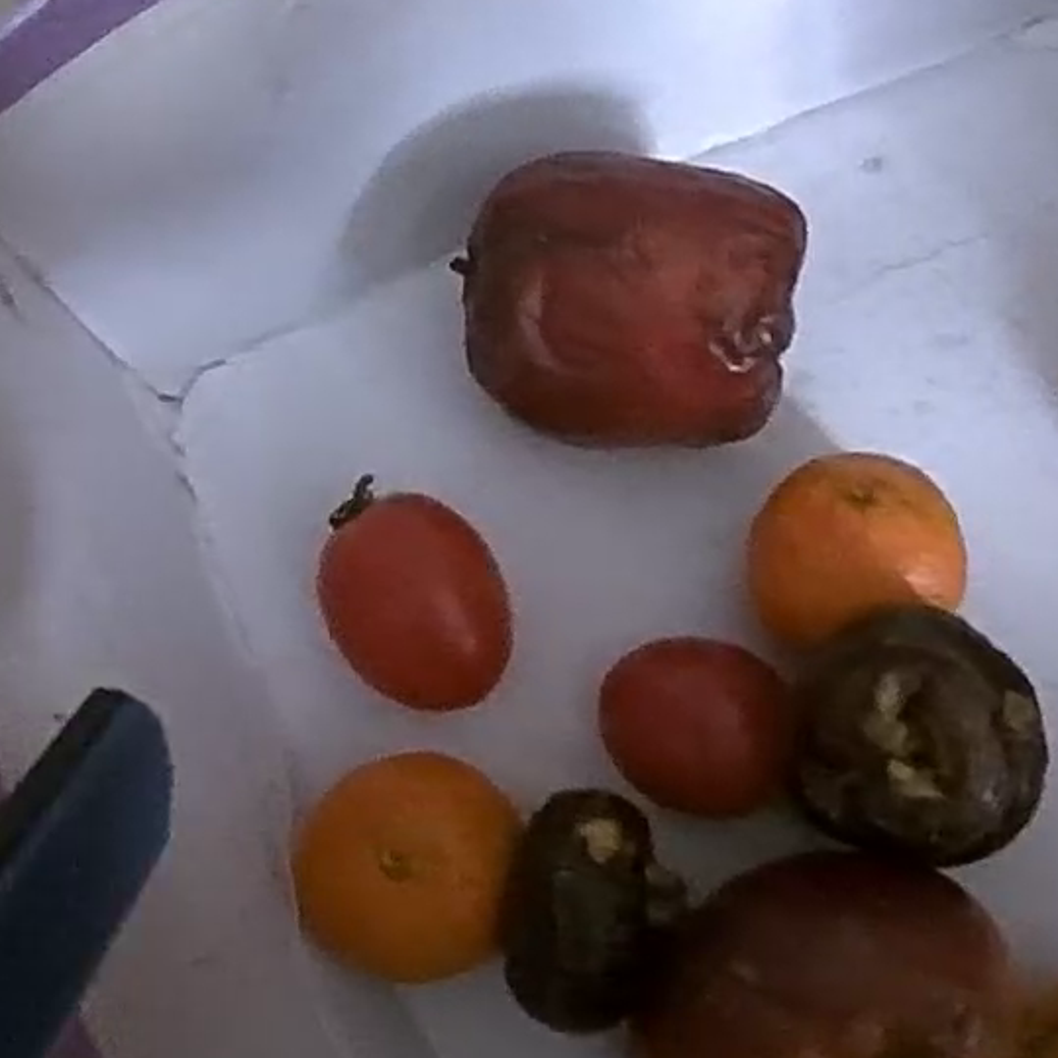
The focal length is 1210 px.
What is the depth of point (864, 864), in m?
0.18
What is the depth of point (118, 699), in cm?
9.9
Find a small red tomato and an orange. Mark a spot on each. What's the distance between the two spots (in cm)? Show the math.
Small red tomato: pixel (407, 580), depth ≈ 20.4 cm
Orange: pixel (407, 846), depth ≈ 18.7 cm
Offset across the image ≈ 4.3 cm
Depth offset = 20.4 − 18.7 = 1.7 cm
Distance = √(offset across the image² + depth offset²) = √(4.3² + 1.7²) = 4.6 cm
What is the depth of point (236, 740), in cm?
20.1
